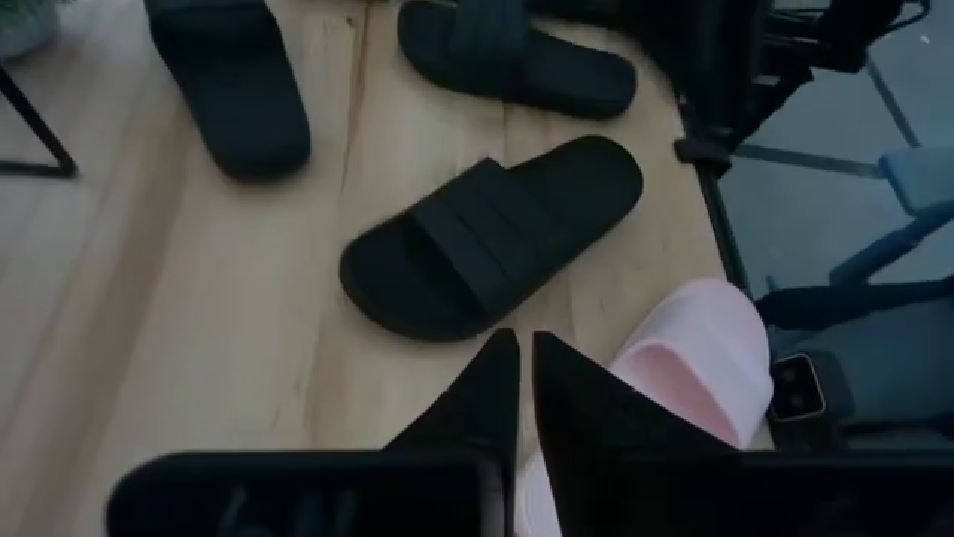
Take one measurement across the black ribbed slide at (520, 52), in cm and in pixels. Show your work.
Actual span ≈ 25.0 cm
Endpoints: (398, 27), (636, 77)
Apparent span = sqrt((636 - 398)^2 + (77 - 27)^2) = 243 px
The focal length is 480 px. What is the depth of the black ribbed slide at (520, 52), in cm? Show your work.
Distance from the camera = focal length * actual span / apparent span = 480 * 25.0 / 243 = 49.4 cm
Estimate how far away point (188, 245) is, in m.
0.340
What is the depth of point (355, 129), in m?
0.423
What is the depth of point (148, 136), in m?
0.375
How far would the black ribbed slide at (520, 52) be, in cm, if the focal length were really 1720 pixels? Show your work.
Distance from the camera = focal length * actual span / apparent span = 1720 * 25.0 / 243 = 177.0 cm
